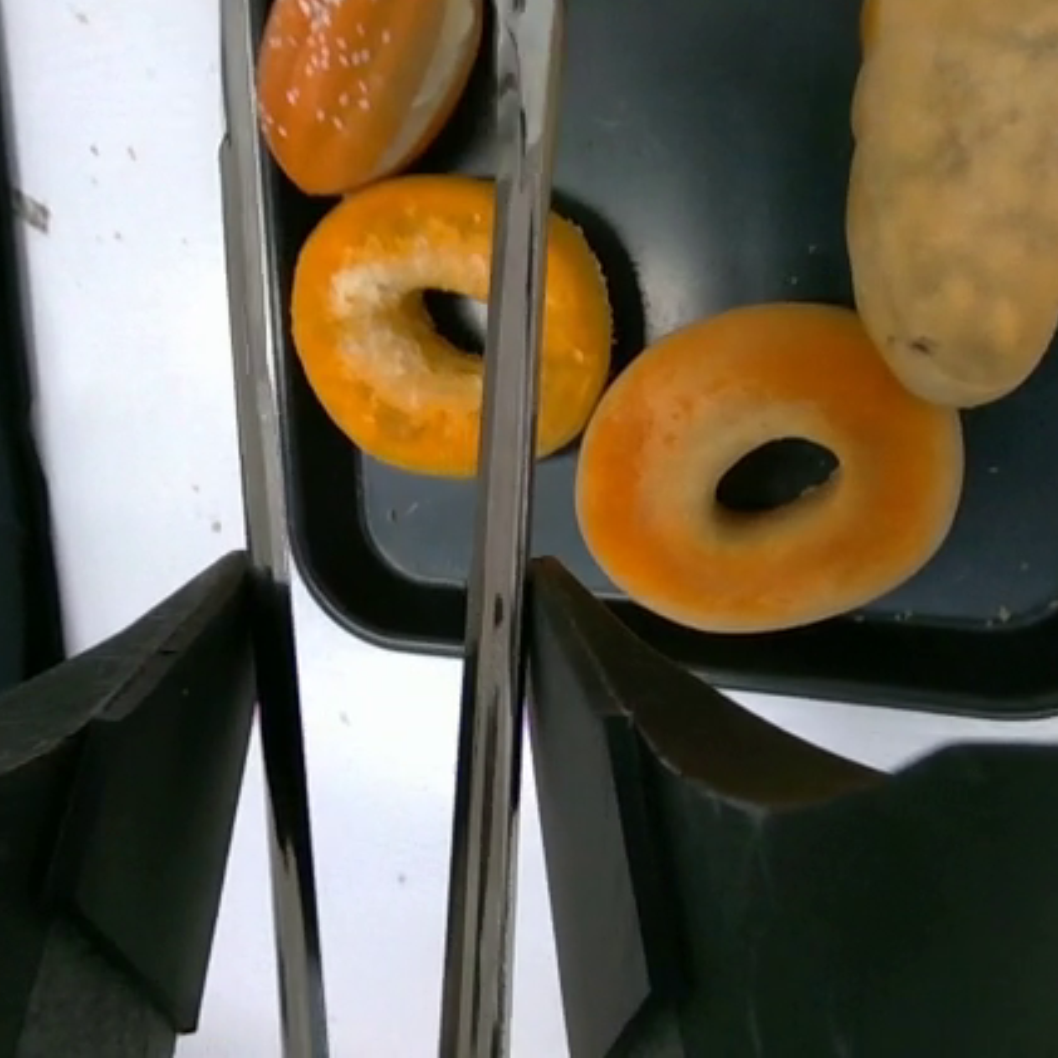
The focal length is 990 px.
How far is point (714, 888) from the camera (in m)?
0.051
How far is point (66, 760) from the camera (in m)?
0.075
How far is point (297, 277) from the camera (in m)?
0.294
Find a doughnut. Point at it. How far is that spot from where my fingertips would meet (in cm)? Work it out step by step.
Where the fingertips would meet: at (390, 574), depth ~ 14.9 cm
Doughnut: at (762, 373), depth ~ 23.8 cm
Forward = object depth - fingertip depth = 23.8 - 14.9 = 8.9 cm
Right of the fingertips ~ 8.6 cm
Down from the fingertips ~ -3.7 cm
Straight-line distance = sqrt(forward**2 + right**2 + down**2) = sqrt(8.9**2 + 8.6**2 + (-3.7)**2) = 12.9 cm
